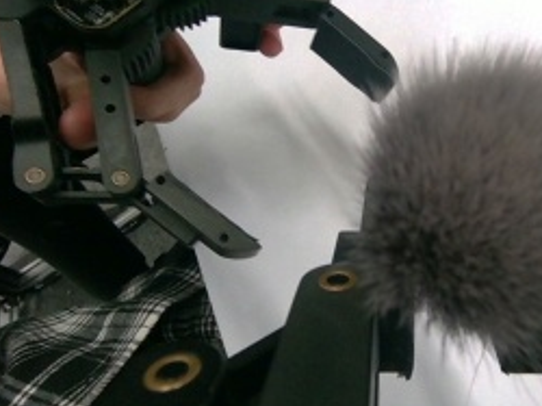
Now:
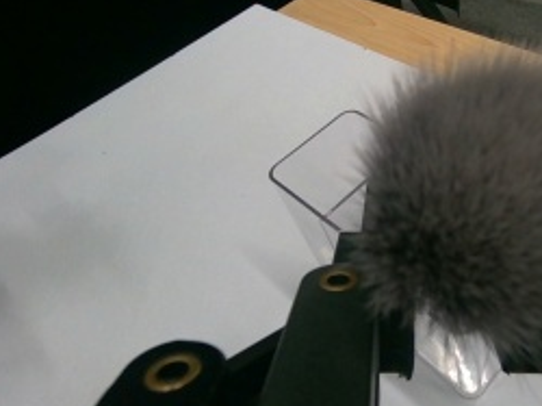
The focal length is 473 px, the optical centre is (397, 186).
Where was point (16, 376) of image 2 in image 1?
[337, 105]
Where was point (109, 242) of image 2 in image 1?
out of view
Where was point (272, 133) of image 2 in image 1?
out of view
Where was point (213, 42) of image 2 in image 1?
out of view
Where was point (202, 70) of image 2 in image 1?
out of view
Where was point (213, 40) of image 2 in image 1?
out of view
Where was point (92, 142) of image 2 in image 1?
out of view
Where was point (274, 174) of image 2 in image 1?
out of view
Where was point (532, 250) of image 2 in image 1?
on the gripper
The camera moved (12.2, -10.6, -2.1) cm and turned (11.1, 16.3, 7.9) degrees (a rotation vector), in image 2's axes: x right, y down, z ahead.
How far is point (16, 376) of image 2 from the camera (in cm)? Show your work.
In image 1: (337, 105)
Lens distortion: small
Corrected for the turn = (337, 105) rotated by (-11.1, -16.3, -7.9) degrees = (188, 214)
Disparity in x = 188 − 16 = 172 px
Pixels from centre = 188 − 397 = -209 px
Depth = (focal length × move right − pixels from centre × move ahead) ÷ disparity = (473 × 12.2 − (-209) × (-2.1)) ÷ 172 = (5770.6 − 438.9) ÷ 172 = 5331.7 ÷ 172 = 31.0 cm
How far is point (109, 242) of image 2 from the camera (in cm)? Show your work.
In image 1: out of view, so can't triangulate
Depth by eye ≈ 36.7 cm
